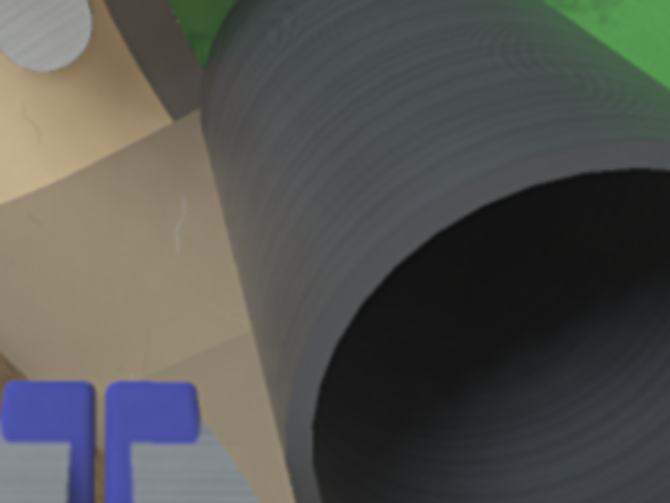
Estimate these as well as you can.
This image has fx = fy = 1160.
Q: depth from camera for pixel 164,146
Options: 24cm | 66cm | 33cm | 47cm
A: 24cm
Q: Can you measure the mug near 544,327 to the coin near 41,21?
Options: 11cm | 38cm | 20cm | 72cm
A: 11cm
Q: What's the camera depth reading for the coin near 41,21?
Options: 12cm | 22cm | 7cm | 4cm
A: 22cm
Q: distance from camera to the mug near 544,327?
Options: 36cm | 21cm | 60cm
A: 21cm
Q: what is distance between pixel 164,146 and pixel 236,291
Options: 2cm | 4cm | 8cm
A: 4cm
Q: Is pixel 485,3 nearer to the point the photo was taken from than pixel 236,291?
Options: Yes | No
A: Yes
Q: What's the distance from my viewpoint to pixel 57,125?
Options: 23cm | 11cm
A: 23cm
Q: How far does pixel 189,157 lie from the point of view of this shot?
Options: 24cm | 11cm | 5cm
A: 24cm
